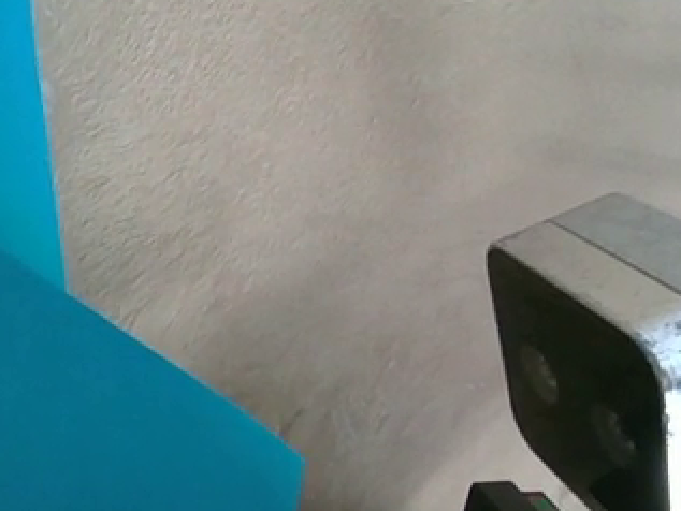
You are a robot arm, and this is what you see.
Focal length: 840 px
Query: I'm trying to figure out if the point at (x=89, y=59) or the point at (x=396, y=263) is closer to the camera. Which?
Result: The point at (x=89, y=59) is nearer.
Query: In three-dimensional space, how far apart are the point at (x=106, y=449) and the point at (x=67, y=252)?
Result: Somewhere around 2.9 centimetres.
Query: distance the point at (x=89, y=59) and the point at (x=368, y=108)
Result: It comes to 6.4 centimetres.
